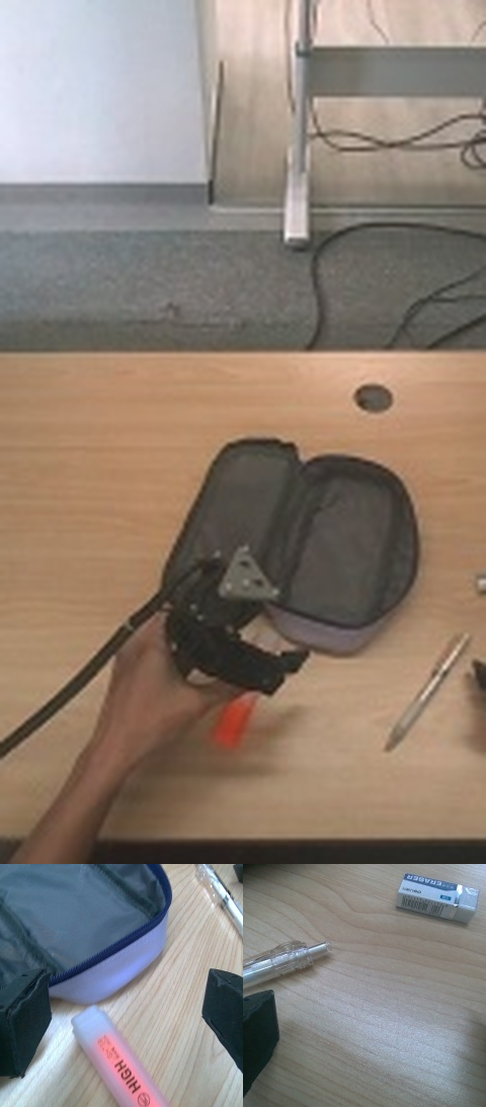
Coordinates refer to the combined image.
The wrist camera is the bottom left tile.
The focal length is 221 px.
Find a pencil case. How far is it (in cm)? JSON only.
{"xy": [66, 925], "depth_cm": 17.8}
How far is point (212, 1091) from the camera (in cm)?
14.2
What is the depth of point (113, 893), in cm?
19.3
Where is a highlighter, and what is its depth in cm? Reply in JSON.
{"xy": [121, 1067], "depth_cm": 12.9}
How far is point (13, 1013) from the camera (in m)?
0.072
